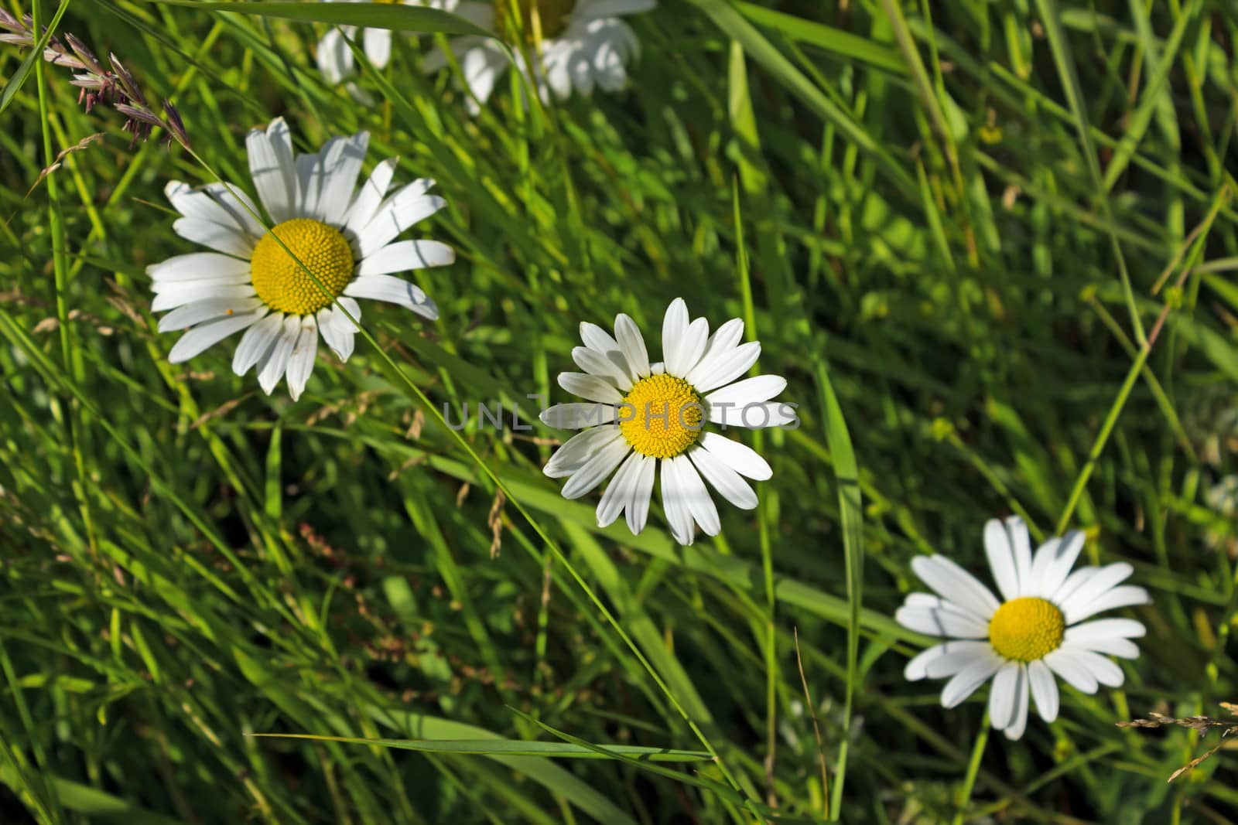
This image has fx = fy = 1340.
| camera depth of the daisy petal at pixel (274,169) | 215 millimeters. |
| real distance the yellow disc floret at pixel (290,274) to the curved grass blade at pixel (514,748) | 79 millimeters. |
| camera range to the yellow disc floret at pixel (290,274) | 204 millimeters. |
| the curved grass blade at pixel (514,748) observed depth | 191 millimeters. |
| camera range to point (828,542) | 288 millimeters. |
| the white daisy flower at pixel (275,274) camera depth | 205 millimeters. |
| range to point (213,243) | 209 millimeters. |
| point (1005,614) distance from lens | 235 millimeters. |
